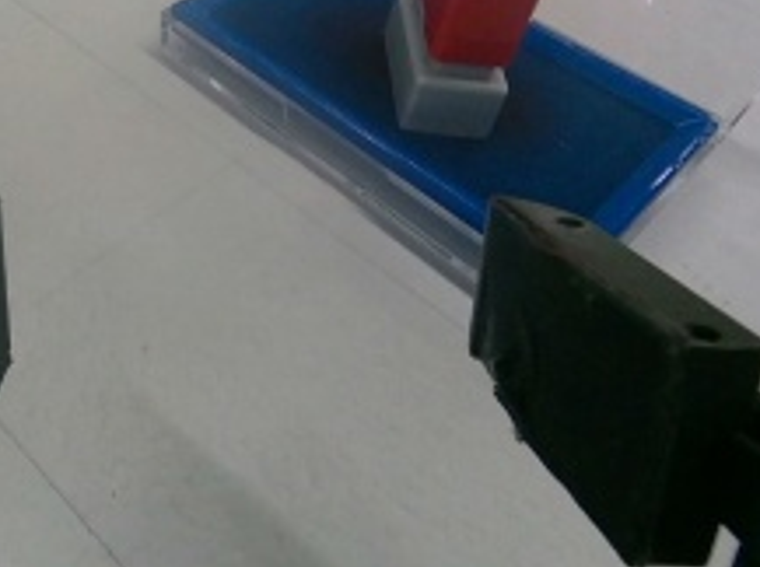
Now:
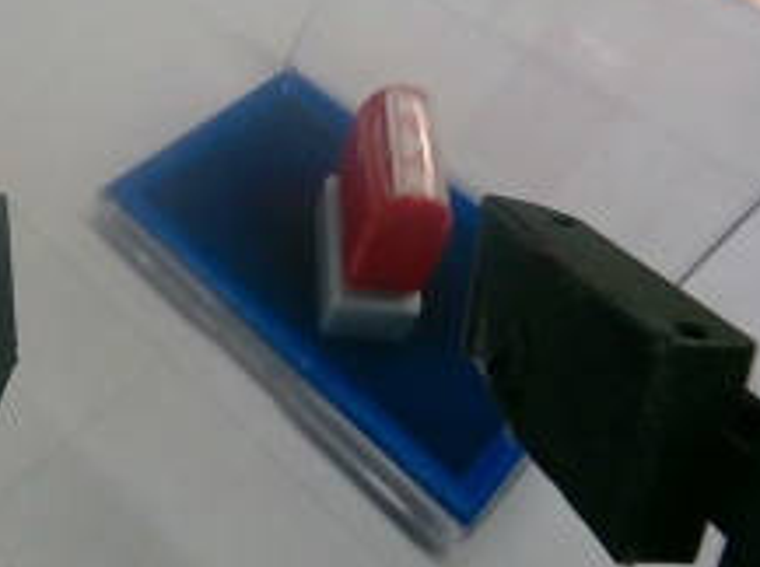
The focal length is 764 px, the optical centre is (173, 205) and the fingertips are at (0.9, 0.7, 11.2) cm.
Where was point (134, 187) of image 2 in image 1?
[201, 8]
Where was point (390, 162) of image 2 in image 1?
out of view
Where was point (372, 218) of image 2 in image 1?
out of view
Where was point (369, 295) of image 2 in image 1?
[455, 74]
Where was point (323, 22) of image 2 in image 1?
out of view
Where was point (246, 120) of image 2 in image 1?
out of view
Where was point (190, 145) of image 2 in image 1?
out of view
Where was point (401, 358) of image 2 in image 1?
[489, 147]
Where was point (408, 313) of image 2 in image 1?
[496, 93]
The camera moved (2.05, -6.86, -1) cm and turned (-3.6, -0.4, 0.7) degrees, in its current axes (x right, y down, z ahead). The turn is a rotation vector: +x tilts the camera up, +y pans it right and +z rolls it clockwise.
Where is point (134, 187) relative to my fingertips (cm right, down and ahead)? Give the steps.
Match in image 1: (201, 8)
Lens distortion: small
Without the rotation = (201, 8) rotated by (3.6, 0.4, -0.7) degrees = (204, -45)
Shift in y = -45 - 187 = -232 px
Pixels from centre = -45 - 205 = -250 px
Depth = (focal length * move down - pixels from centre * move ahead) / shift = (764 * (-6.86) - (-250) * (-1)) / (-232) = (-5241.04 - 250) / (-232) = -5491.04 / (-232) = 23.7 cm
Right of the camera = (x - centre x) * depth / focal length = (134 - 173) * 23.7 / 764 = -1.2 cm
Down from the camera = (y - centre y) * depth / focal length = (187 - 205) * 23.7 / 764 = -0.6 cm
Offset = (right, down, depth) - fingertips = (-1.2, -0.6, 23.7) - (0.9, 0.7, 11.2) = (-2.1, -1.3, 12.5) cm
Between the fingers? no
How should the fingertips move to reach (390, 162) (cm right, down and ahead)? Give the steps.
Match in image 1: out of view, so can't triangulate
Estimated depth ~ 17.9 cm
Right of the camera = (x - centre x) * depth / focal length = (390 - 173) * 17.9 / 764 = 5.1 cm
Down from the camera = (y - centre y) * depth / focal length = (162 - 205) * 17.9 / 764 = -1.0 cm
Offset = (right, down, depth) - fingertips = (5.1, -1.0, 17.9) - (0.9, 0.7, 11.2) = (4.2, -1.7, 6.7) cm
Between the fingers? no
